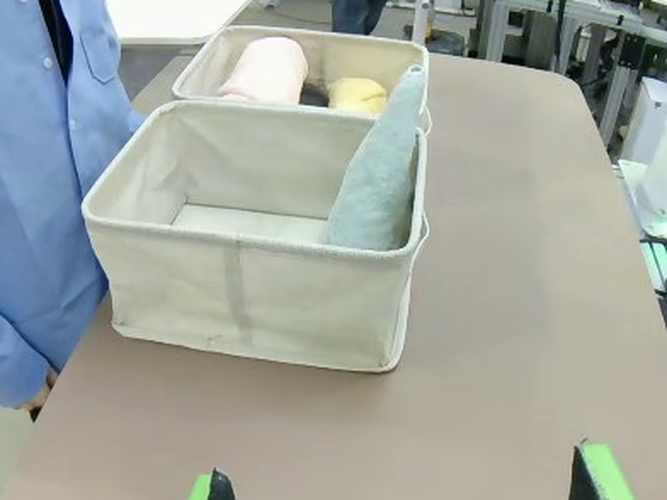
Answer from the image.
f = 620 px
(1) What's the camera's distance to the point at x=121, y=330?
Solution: Depth: 22.2 in.
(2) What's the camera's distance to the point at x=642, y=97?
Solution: Depth: 87.1 in.
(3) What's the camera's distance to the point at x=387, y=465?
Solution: Depth: 18.7 in.
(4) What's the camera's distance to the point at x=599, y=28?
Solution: Depth: 106.7 in.
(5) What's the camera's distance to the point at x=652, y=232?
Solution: Depth: 38.2 in.
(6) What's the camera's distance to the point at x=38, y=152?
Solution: Depth: 24.7 in.
